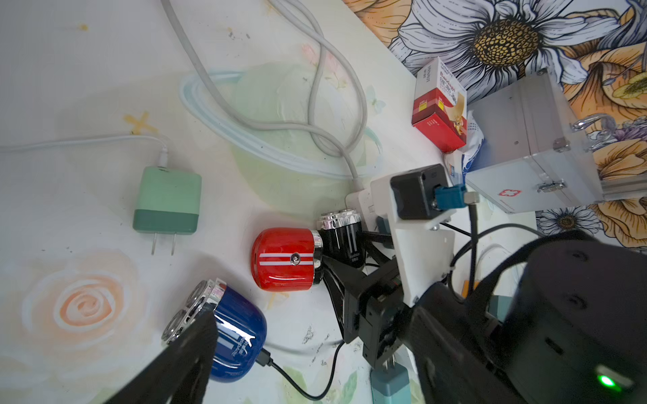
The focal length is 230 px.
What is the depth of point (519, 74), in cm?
44.2
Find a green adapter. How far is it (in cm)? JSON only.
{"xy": [167, 211], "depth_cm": 16.9}
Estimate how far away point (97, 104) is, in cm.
18.0
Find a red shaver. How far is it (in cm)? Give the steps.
Pixel: (286, 250)
Endpoints: (251, 259), (320, 259)
Apparent span = 320 - 251 = 69 px
True span: about 6.5 cm
Depth = focal length * true span / apparent span = 230 * 6.5 / 69 = 21.7 cm
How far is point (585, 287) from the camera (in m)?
0.097
